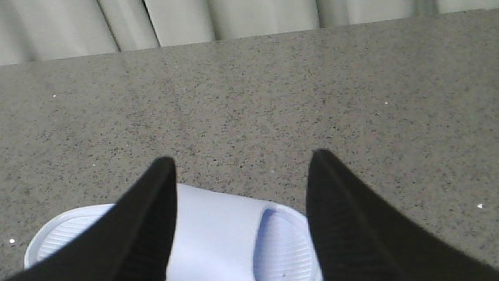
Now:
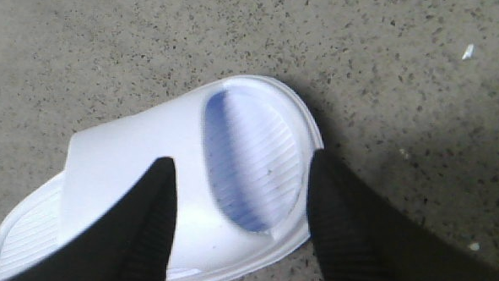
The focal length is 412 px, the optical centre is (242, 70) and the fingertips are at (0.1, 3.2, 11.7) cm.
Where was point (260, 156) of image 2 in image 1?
[281, 263]
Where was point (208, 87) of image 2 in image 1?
[265, 202]
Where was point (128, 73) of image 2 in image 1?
[199, 165]
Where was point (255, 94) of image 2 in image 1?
[296, 223]
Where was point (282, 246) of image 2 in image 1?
out of view
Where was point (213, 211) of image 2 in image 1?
[249, 273]
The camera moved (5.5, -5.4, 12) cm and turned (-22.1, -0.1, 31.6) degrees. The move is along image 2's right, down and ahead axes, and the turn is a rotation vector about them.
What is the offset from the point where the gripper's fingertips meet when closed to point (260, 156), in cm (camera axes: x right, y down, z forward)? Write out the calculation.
Same point in image 1: (281, 263)
Lens distortion: small
With the camera's turn undone = (281, 263) rotated by (22.1, 0.1, -31.6) degrees = (325, 55)
Shift in y = 55 − 156 = -101 px
Pixels from centre = 55 − 70 = -15 px
Depth = (focal length × move down − pixels from centre × move ahead) / shift = (412 × (-5.4) − (-15) × 12) / (-101) = (-2224.8 − (-180)) / (-101) = -2044.8 / (-101) = 20.2 cm
Right of the camera = (x − centre x) × depth / focal length = (260 − 242) × 20.2 / 412 = 0.9 cm
Down from the camera = (y − centre y) × depth / focal length = (156 − 70) × 20.2 / 412 = 4.2 cm
From the fingertips = (right, down, depth) − fingertips = (0.9, 4.2, 20.2) − (0.1, 3.2, 11.7) = (0.8, 1.0, 8.5) cm
Between the fingers? no
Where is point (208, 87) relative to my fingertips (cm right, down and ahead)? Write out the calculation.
Same point in image 1: (265, 202)
Lens distortion: small
With the camera's turn undone = (265, 202) rotated by (22.1, 0.1, -31.6) degrees = (286, 16)
Shift in x = 286 − 208 = 78 px
Pixels from centre = 286 − 242 = 44 px
Depth = (focal length × move right − pixels from centre × move ahead) / shift = (412 × 5.5 − 44 × 12) / 78 = (2266 − 528) / 78 = 1738 / 78 = 22.3 cm
Right of the camera = (x − centre x) × depth / focal length = (208 − 242) × 22.3 / 412 = -1.8 cm
Down from the camera = (y − centre y) × depth / focal length = (87 − 70) × 22.3 / 412 = 0.9 cm
From the fingertips = (right, down, depth) − fingertips = (-1.8, 0.9, 22.3) − (0.1, 3.2, 11.7) = (-1.9, -2.3, 10.6) cm
Between the fingers? no
